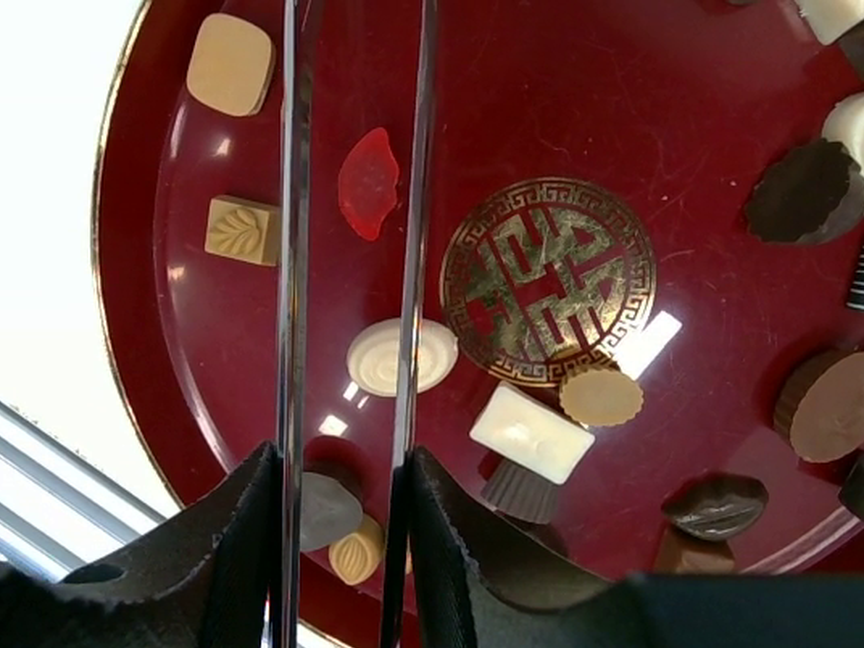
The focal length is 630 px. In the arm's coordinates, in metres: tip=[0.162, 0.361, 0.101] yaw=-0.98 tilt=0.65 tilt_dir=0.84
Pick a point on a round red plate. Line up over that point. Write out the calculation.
Round red plate: at (594, 116)
Spot straight below the gripper: (384, 388)
Gap right in the image ≈ 0.063 m
Gap up in the image ≈ 0.088 m
Image right, in the arm's axes = (cos(yaw), sin(yaw)) = (cos(-0.98), sin(-0.98)) = (0.557, -0.830)
Image up, in the arm's axes = (-sin(yaw), cos(yaw)) = (0.830, 0.557)
Move = gap right × image right + gap up × image up = 0.063 × (0.557, -0.830) + 0.088 × (0.830, 0.557) = (0.108, -0.003) m
New position = tip + move = (0.162, 0.361) + (0.108, -0.003) = (0.270, 0.358) m
Length of the move = √(0.108² + (-0.003)²) = 0.108 m
Already lined up (within 0.02 m)? 0.108 ≥ 0.02, so no
